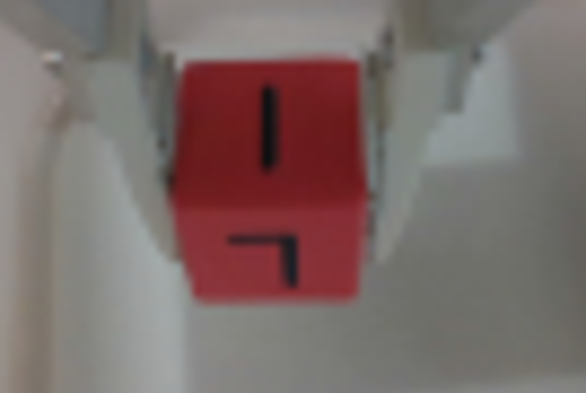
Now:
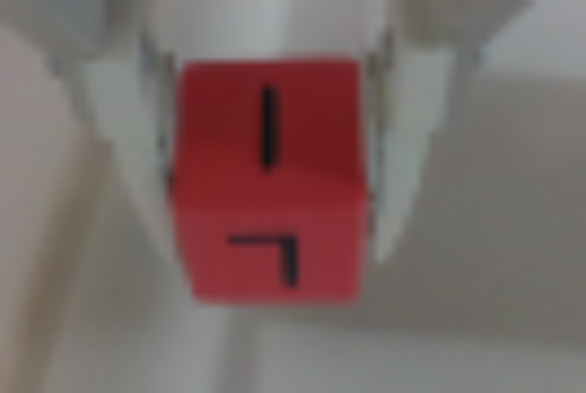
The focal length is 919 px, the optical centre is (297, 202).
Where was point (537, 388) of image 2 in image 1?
out of view
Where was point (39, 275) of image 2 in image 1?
out of view
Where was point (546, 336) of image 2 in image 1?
[444, 382]
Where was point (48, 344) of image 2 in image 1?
out of view
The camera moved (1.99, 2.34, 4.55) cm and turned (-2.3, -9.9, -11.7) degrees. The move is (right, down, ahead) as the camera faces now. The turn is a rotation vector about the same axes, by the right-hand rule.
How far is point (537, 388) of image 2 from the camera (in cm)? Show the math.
Same point in image 1: out of view, so can't triangulate
Estimated depth ≈ 21.3 cm
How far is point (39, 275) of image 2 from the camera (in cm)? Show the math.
Same point in image 1: out of view, so can't triangulate
Estimated depth ≈ 22.9 cm
